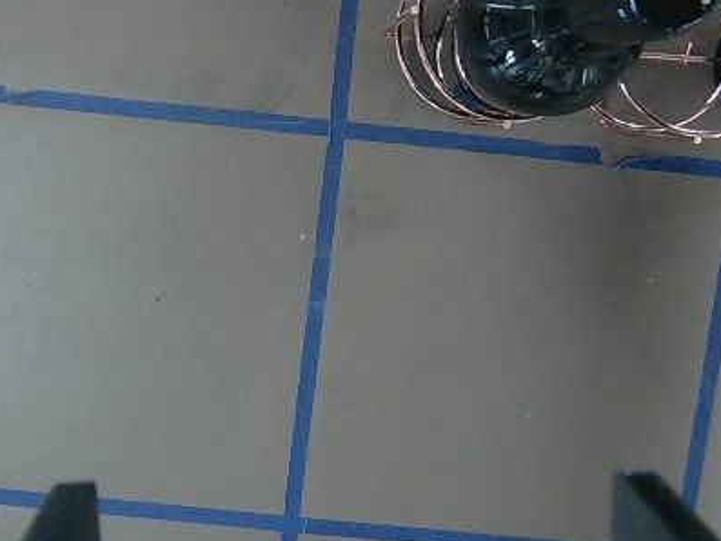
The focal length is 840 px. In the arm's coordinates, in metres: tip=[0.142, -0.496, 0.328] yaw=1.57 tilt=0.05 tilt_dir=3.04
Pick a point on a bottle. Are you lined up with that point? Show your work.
Bottle: pixel (560, 11)
Going straight down, the gripper lands at: (307, 258)
Gap right in the image ≈ 0.080 m
Gap up in the image ≈ 0.110 m
Image right, in the arm's axes = (cos(yaw), sin(yaw)) = (cos(1.57), sin(1.57)) = (0.001, 1.000)
Image up, in the arm's axes = (-sin(yaw), cos(yaw)) = (-1.000, 0.001)
Move = gap right × image right + gap up × image up = 0.080 × (0.001, 1.000) + 0.110 × (-1.000, 0.001) = (-0.110, 0.080) m
Target = tip + move = (0.142, -0.496) + (-0.110, 0.080) = (0.032, -0.416) m
Length of the move = √((-0.110)² + 0.080²) = 0.136 m
Lined up (within 0.02 m)? 0.136 ≥ 0.02, so no
